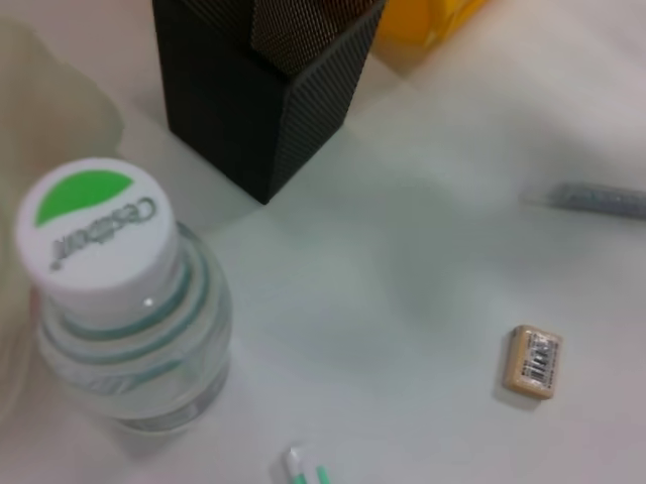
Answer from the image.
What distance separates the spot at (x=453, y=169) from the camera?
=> Its depth is about 14.2 in.
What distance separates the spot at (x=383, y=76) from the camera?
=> Its depth is about 14.9 in.
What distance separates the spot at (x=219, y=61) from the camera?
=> Its depth is about 9.8 in.
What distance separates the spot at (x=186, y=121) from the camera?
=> Its depth is about 12.3 in.
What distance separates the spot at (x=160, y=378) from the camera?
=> Its depth is about 7.1 in.
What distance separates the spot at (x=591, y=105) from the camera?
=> Its depth is about 15.5 in.
